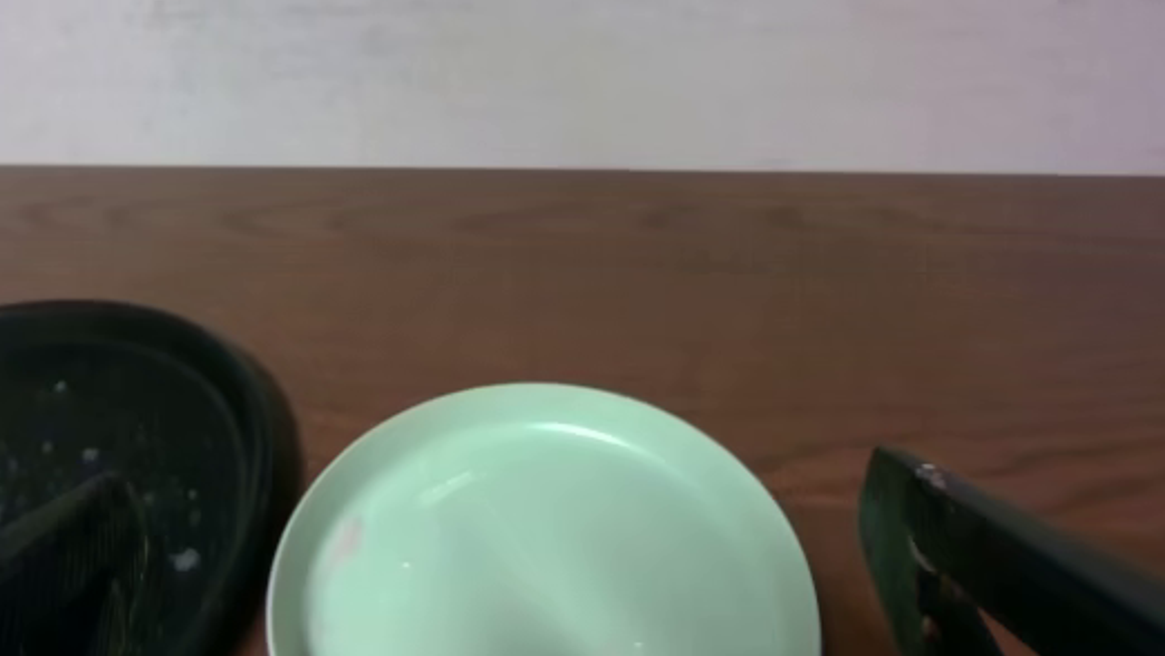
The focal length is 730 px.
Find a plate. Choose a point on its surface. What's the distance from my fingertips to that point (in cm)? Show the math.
Where the fingertips would meet: at (478, 521), depth ≈ 9.5 cm
Plate: at (534, 525), depth ≈ 29.9 cm
Forward = object depth - fingertip depth = 29.9 - 9.5 = 20.4 cm
Right of the fingertips ≈ 2.3 cm
Down from the fingertips ≈ 7.7 cm
Straight-line distance = √(forward² + right² + down²) = √(20.4² + 2.3² + 7.7²) = 21.9 cm
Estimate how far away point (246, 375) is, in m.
0.38
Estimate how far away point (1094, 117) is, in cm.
52.7
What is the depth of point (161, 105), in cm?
66.5
